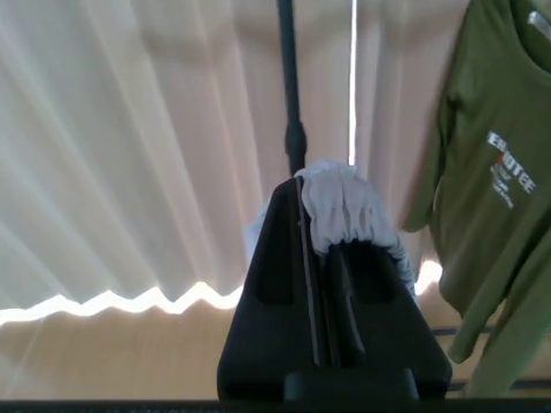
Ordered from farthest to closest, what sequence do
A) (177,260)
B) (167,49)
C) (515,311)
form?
(177,260)
(167,49)
(515,311)

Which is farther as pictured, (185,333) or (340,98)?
(185,333)

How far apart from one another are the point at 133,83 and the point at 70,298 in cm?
85.8

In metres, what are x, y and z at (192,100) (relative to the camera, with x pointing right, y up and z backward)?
(-0.157, 0.202, -0.710)

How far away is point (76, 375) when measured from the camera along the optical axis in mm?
1172

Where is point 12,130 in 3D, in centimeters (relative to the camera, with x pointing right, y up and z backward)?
(-52.8, 15.3, -75.2)

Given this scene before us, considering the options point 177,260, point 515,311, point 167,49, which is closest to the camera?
point 515,311

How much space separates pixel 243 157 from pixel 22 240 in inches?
26.34

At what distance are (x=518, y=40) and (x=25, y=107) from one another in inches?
32.53

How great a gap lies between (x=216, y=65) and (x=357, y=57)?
250 mm

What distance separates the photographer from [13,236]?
0.99 m

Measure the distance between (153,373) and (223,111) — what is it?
861 mm

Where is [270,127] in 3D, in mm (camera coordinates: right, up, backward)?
(-9, 160, -758)

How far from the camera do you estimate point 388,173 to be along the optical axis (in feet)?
2.82

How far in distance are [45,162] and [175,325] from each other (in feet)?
2.23

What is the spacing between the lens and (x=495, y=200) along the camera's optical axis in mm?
548

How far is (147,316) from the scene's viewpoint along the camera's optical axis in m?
1.29

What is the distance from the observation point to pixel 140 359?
1183 mm

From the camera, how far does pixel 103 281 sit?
116.7cm

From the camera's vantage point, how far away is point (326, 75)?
2.218ft

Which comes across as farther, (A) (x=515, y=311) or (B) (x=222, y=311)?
(B) (x=222, y=311)

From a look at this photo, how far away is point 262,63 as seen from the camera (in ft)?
2.18

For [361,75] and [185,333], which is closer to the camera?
[361,75]
